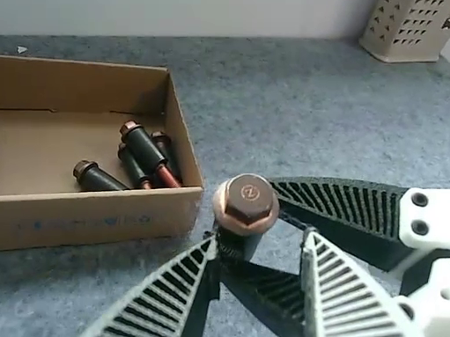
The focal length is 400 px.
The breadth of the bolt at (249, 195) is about 1.5cm.
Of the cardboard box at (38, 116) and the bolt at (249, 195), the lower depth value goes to the bolt.
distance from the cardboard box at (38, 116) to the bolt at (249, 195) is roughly 29.2cm
